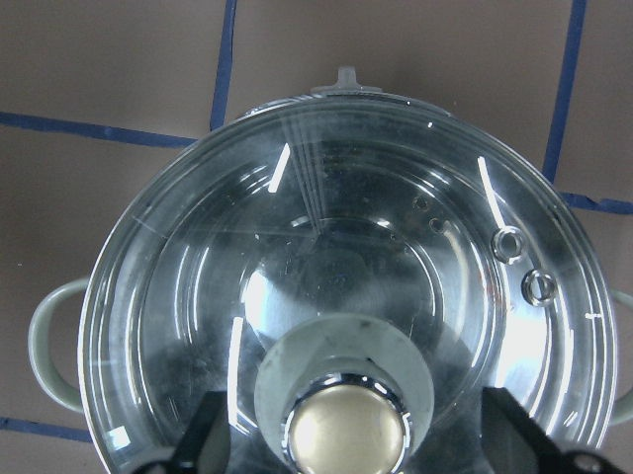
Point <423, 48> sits 32.2 centimetres from the camera.
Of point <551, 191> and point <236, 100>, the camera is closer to point <551, 191>.
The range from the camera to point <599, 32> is 31.8 centimetres.
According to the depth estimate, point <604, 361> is 20.4 centimetres from the camera.
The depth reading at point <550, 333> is 21.1 centimetres.
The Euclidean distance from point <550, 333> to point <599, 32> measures 23.3 centimetres.
